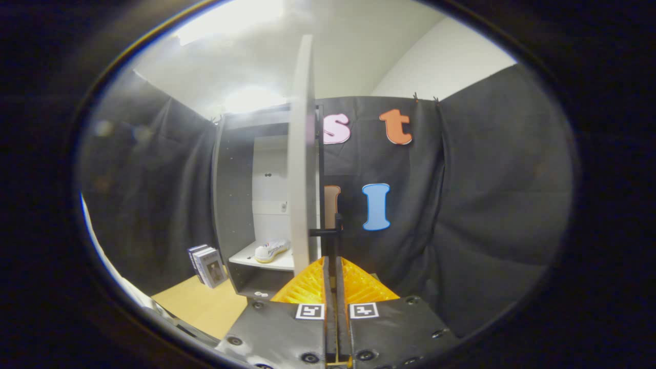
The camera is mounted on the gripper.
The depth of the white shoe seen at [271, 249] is 519mm.
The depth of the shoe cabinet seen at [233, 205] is 563mm.
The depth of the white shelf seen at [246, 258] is 510mm.
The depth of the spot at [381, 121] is 820mm.
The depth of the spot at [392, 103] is 803mm.
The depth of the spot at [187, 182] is 747mm.
